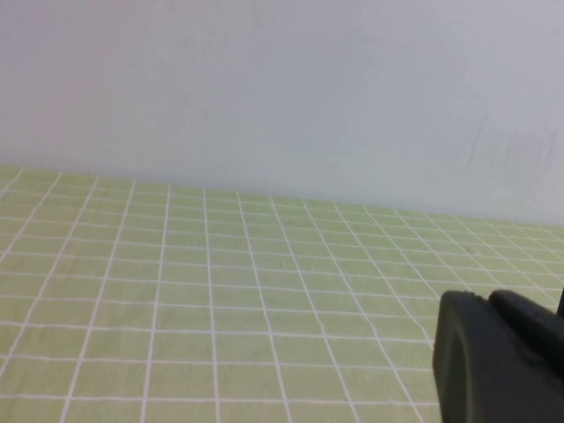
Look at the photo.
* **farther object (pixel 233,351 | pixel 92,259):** Pixel 92,259
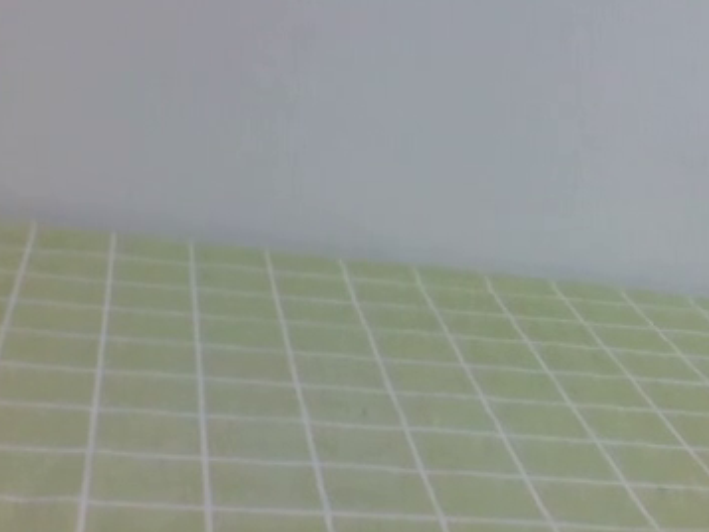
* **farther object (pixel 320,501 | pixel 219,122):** Pixel 219,122
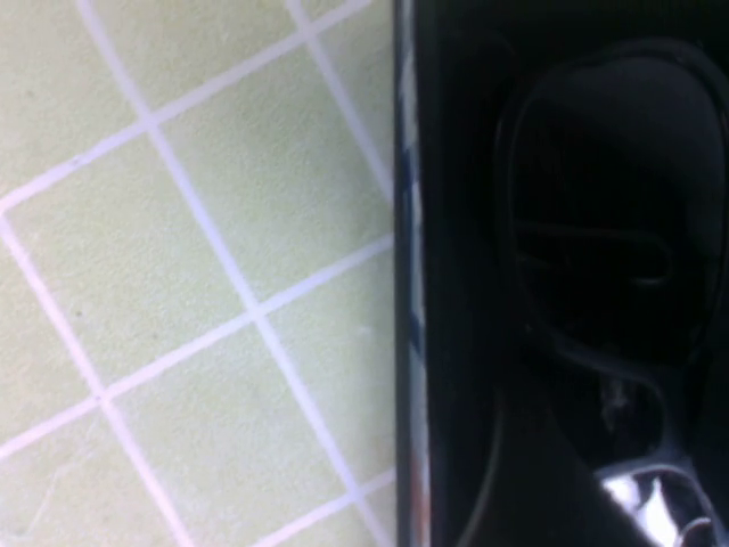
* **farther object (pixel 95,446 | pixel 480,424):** Pixel 95,446
